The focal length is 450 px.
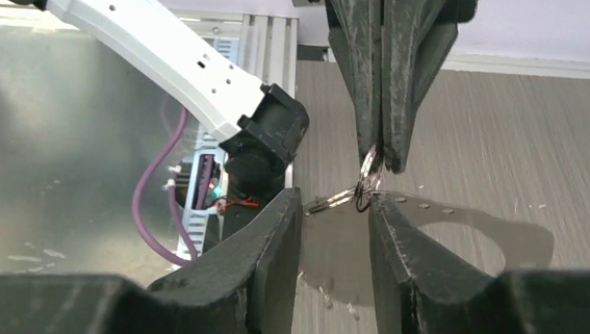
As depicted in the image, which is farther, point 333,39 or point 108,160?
point 108,160

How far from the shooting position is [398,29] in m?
0.13

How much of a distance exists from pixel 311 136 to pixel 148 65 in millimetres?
258

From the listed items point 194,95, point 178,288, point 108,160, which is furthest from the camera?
point 108,160

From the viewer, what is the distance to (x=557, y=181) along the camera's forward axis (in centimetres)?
59.6

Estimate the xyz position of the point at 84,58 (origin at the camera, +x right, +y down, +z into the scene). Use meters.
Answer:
(-0.302, -0.158, 0.677)

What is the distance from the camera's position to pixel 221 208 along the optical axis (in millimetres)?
557

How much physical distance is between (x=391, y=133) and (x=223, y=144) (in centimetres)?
35.5

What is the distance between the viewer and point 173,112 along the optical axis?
2.071 ft

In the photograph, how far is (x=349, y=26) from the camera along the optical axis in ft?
0.43

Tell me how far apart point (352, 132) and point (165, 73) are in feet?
0.94

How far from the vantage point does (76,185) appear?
567 millimetres

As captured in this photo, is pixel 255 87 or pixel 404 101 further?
pixel 255 87

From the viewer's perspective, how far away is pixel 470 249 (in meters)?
0.54

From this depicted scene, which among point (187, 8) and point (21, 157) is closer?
point (21, 157)

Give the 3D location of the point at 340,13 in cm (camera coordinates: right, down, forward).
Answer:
(1.4, -4.8, 13.7)

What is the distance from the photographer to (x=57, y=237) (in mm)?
532

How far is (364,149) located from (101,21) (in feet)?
1.11

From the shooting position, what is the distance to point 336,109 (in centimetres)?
64.6

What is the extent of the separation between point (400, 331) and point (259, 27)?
2.335ft

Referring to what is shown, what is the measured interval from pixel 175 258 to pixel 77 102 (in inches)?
10.75

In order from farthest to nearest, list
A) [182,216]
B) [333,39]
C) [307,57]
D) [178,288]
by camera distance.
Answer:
[307,57] > [182,216] > [333,39] > [178,288]

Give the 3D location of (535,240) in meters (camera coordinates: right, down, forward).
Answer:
(0.307, 0.095, 0.548)
